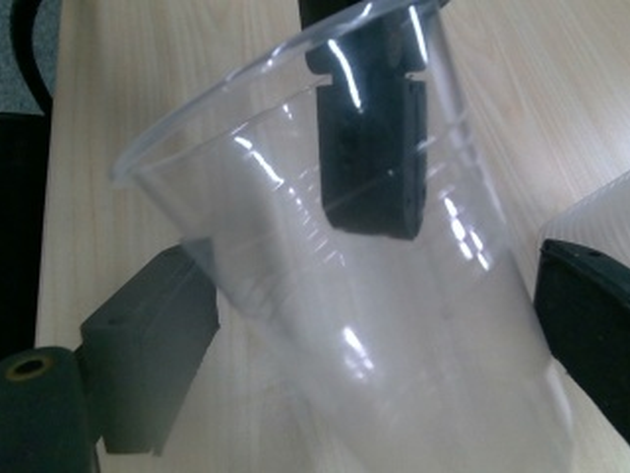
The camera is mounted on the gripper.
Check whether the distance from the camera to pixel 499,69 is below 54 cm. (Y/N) Y
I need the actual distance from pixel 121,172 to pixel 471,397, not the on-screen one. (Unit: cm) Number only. 16.2
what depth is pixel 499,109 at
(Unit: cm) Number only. 26.4
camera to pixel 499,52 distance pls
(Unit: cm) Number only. 29.5
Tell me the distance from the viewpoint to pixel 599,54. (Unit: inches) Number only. 13.4
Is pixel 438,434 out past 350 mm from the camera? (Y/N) N
